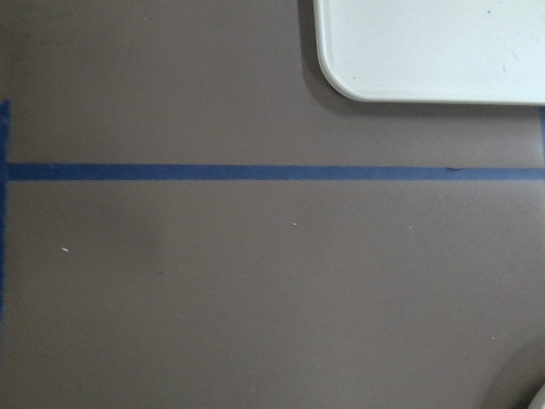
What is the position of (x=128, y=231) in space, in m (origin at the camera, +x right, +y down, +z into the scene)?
(-0.083, 0.016, 0.247)

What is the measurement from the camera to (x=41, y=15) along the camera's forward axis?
0.789 ft

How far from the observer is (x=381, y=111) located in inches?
12.07

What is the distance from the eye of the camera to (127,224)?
24.7 cm

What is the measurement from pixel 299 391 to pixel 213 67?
214 millimetres

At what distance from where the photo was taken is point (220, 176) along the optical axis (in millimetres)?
266

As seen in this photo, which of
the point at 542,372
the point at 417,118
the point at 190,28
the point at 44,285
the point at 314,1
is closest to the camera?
the point at 44,285

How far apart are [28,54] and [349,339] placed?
0.856 ft

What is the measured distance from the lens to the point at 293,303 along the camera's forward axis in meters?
0.28

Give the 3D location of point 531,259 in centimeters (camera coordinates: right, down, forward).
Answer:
(20.9, 4.4, 34.3)

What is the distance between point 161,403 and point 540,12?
0.42 m

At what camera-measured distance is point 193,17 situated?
0.27 meters

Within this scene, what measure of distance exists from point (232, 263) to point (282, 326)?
0.05 meters

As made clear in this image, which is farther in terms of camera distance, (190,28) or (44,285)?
(190,28)

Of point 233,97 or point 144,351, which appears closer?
point 144,351

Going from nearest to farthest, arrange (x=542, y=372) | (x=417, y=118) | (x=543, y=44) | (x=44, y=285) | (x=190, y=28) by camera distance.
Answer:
1. (x=44, y=285)
2. (x=190, y=28)
3. (x=417, y=118)
4. (x=542, y=372)
5. (x=543, y=44)

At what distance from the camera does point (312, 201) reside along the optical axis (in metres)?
0.28

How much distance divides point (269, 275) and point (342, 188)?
0.257 feet

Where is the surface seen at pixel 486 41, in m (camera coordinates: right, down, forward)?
(0.173, -0.131, 0.341)

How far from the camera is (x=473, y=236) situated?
1.068 feet

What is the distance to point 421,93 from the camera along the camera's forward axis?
311 mm
